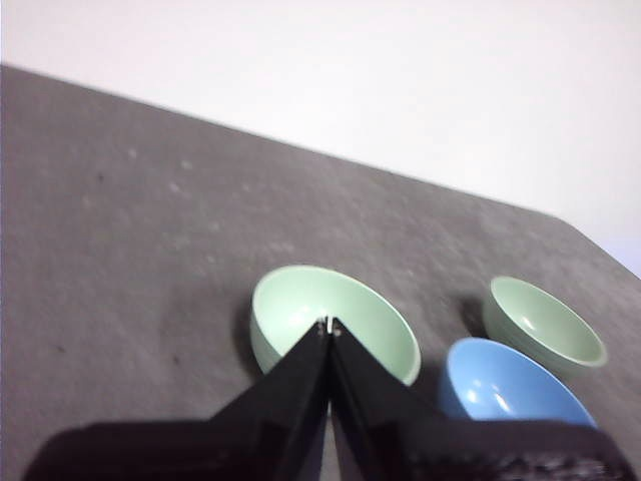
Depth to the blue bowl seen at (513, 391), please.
41.5 centimeters

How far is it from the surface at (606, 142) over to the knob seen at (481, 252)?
I can't spot any knob.

